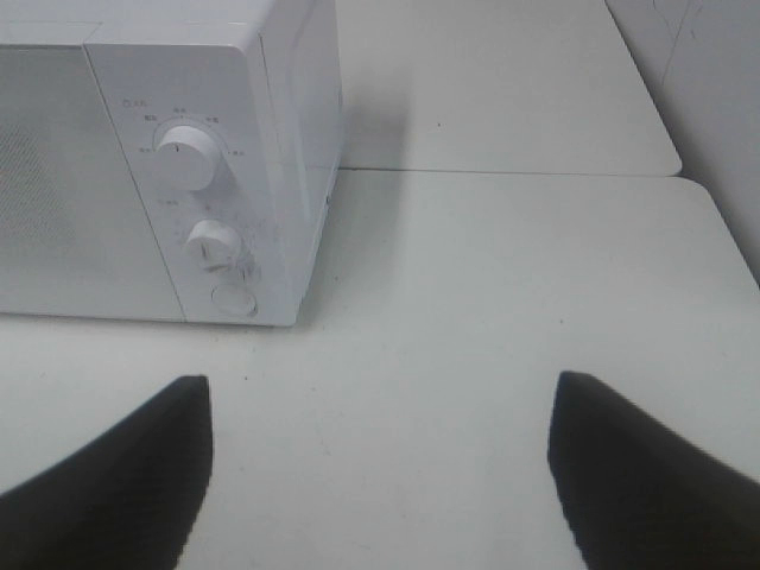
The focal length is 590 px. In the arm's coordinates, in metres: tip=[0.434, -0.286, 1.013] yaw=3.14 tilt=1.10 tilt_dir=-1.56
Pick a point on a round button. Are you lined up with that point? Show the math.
Round button: at (233, 299)
Where the gripper would land if lowered vertically: below the image
Error right in the image ≈ -0.115 m
Error up in the image ≈ 0.238 m
Image right, in the arm's axes = (cos(yaw), sin(yaw)) = (cos(3.14), sin(3.14)) = (-1.000, 0.002)
Image up, in the arm's axes = (-sin(yaw), cos(yaw)) = (-0.002, -1.000)
Move = error right · image right + error up · image up = -0.115 · (-1.000, 0.002) + 0.238 · (-0.002, -1.000) = (0.115, -0.238) m
New position = tip + move = (0.434, -0.286) + (0.115, -0.238) = (0.549, -0.524) m
Length of the move = √(0.115² + (-0.238)²) = 0.264 m
Lined up (within 0.02 m)? 0.264 ≥ 0.02, so no
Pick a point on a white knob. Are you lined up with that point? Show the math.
White knob: at (188, 157)
Where the gripper would land if lowered vertically: below the image
Error right in the image ≈ -0.113 m
Error up in the image ≈ 0.232 m
Image right, in the arm's axes = (cos(yaw), sin(yaw)) = (cos(3.14), sin(3.14)) = (-1.000, 0.002)
Image up, in the arm's axes = (-sin(yaw), cos(yaw)) = (-0.002, -1.000)
Move = error right · image right + error up · image up = -0.113 · (-1.000, 0.002) + 0.232 · (-0.002, -1.000) = (0.113, -0.232) m
New position = tip + move = (0.434, -0.286) + (0.113, -0.232) = (0.547, -0.518) m
Length of the move = √(0.113² + (-0.232)²) = 0.258 m
Lined up (within 0.02 m)? 0.258 ≥ 0.02, so no
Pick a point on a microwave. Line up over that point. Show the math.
Microwave: at (172, 127)
Where the gripper would land if lowered vertically: below the image
Error right in the image ≈ -0.123 m
Error up in the image ≈ 0.249 m
Image right, in the arm's axes = (cos(yaw), sin(yaw)) = (cos(3.14), sin(3.14)) = (-1.000, 0.002)
Image up, in the arm's axes = (-sin(yaw), cos(yaw)) = (-0.002, -1.000)
Move = error right · image right + error up · image up = -0.123 · (-1.000, 0.002) + 0.249 · (-0.002, -1.000) = (0.123, -0.249) m
New position = tip + move = (0.434, -0.286) + (0.123, -0.249) = (0.557, -0.535) m
Length of the move = √(0.123² + (-0.249)²) = 0.278 m
Lined up before the move (within 0.02 m)? 0.278 ≥ 0.02, so no
